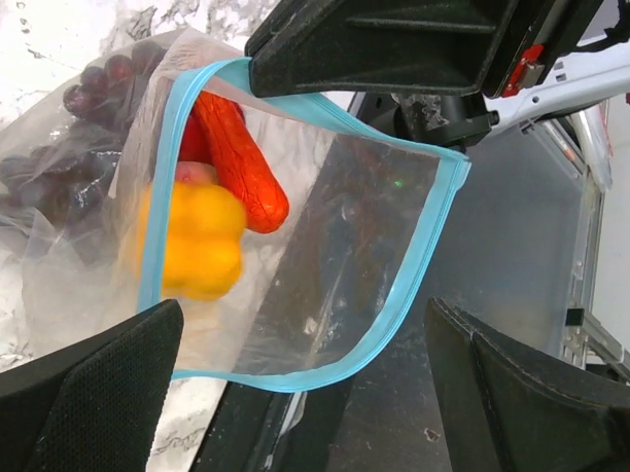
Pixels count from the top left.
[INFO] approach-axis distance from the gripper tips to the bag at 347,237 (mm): 234
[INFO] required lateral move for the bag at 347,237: right
